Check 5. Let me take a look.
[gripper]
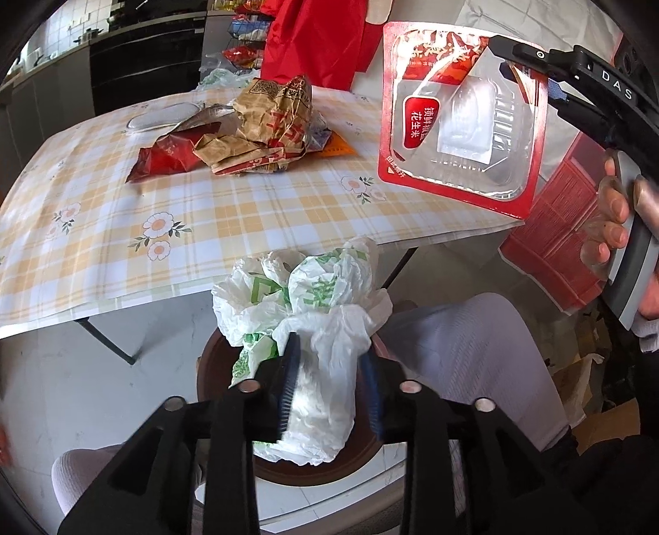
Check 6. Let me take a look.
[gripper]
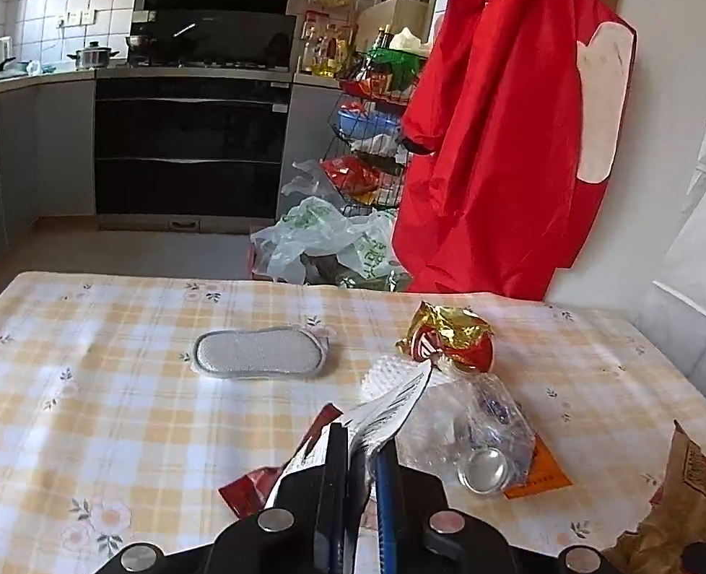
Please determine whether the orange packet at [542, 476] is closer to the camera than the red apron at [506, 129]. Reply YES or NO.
YES
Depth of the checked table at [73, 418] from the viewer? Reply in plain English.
About 38.1 cm from the camera.
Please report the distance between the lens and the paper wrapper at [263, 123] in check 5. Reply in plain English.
About 25.9 cm.
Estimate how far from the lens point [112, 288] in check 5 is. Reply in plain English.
Maybe 17.9 cm.
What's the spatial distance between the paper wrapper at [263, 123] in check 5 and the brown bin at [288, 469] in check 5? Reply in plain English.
Approximately 41.7 cm.
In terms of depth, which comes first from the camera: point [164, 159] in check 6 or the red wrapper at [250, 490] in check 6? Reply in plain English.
The red wrapper at [250, 490] in check 6 is nearer the lens.
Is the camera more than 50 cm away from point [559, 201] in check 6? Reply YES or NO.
YES
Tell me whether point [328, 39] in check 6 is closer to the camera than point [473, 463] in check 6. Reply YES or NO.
NO
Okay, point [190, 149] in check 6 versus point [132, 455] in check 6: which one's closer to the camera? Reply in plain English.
It's point [132, 455] in check 6.
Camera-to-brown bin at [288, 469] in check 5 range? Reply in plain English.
Depth: 23.4 cm.
